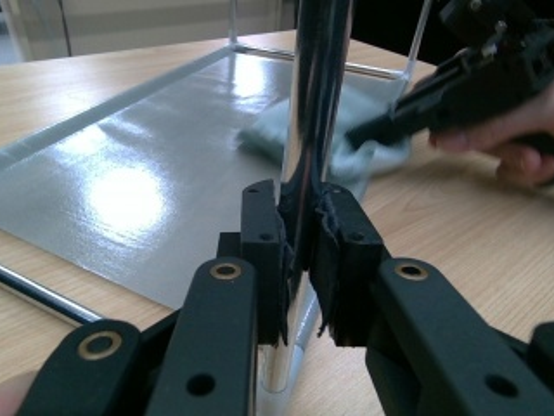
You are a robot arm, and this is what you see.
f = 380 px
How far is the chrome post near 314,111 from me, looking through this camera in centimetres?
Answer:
8 cm.
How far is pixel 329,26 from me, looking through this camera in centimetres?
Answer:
7 cm.
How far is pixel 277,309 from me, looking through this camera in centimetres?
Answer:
8 cm.
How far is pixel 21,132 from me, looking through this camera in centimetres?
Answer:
32 cm.
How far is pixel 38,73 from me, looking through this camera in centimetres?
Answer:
43 cm.
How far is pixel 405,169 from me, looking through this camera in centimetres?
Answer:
32 cm.
